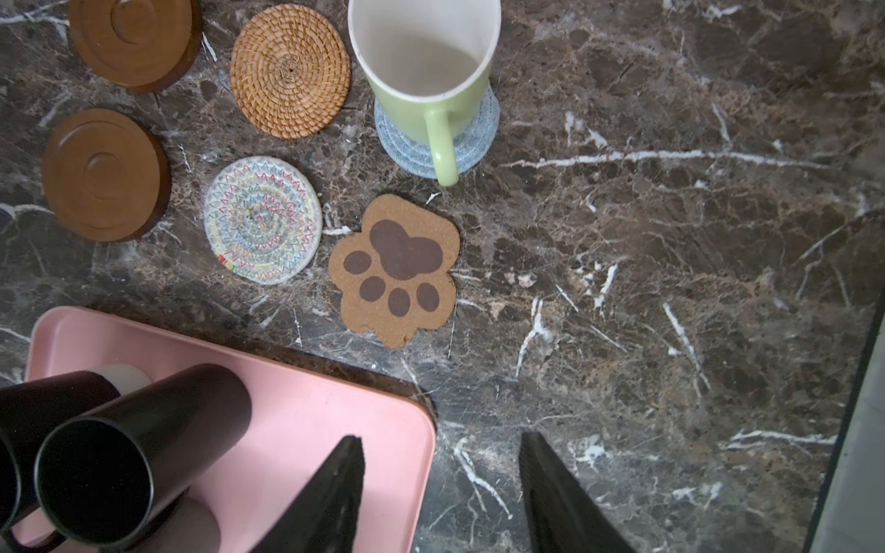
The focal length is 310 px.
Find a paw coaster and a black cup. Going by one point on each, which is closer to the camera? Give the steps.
Paw coaster: pixel (392, 263), depth ≈ 27.7 cm
Black cup: pixel (124, 455), depth ≈ 24.3 cm
Compare the depths: 24.3 < 27.7
Answer: black cup
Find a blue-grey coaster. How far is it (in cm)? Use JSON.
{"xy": [407, 152], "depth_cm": 27.0}
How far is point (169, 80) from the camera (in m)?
0.275
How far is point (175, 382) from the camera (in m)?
0.247
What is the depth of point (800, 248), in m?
0.271
